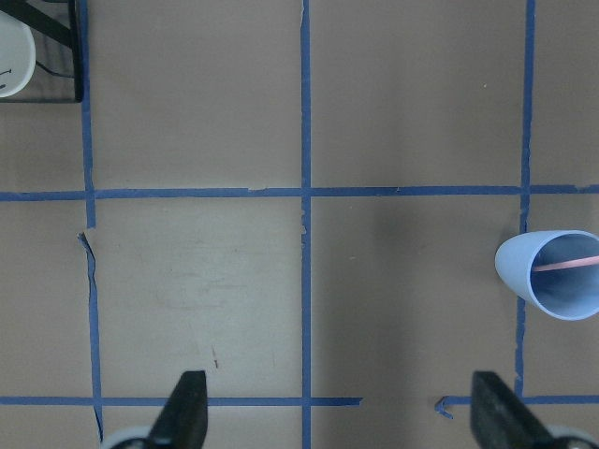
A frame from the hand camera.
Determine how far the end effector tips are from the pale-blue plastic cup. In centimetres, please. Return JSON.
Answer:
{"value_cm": 35.8}
